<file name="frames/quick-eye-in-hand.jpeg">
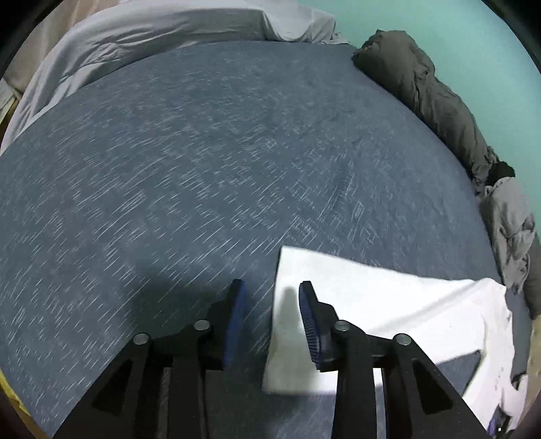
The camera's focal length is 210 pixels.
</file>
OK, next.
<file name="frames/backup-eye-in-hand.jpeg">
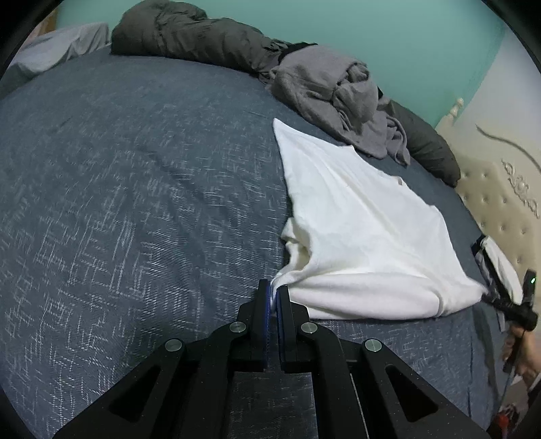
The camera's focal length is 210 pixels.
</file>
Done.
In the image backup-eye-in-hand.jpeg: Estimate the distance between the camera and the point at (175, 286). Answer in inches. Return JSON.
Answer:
{"estimate_in": 4.6}
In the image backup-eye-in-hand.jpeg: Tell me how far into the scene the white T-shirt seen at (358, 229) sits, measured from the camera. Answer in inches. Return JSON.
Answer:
{"estimate_in": 8.5}
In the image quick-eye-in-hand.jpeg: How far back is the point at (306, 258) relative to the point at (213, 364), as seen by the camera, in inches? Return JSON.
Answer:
{"estimate_in": 3.3}
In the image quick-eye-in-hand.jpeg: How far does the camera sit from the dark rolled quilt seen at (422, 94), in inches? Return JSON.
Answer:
{"estimate_in": 16.2}
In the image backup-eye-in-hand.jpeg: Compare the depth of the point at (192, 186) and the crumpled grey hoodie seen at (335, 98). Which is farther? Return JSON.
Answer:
{"estimate": "crumpled grey hoodie seen at (335, 98)"}
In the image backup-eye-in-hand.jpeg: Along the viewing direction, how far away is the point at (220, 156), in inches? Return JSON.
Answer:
{"estimate_in": 8.4}
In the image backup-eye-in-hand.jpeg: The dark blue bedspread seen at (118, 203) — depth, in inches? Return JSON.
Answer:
{"estimate_in": 5.0}
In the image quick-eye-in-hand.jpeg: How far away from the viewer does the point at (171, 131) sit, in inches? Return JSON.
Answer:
{"estimate_in": 6.4}
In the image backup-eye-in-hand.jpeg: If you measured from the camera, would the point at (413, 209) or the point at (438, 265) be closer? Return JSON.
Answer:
{"estimate": "point at (438, 265)"}
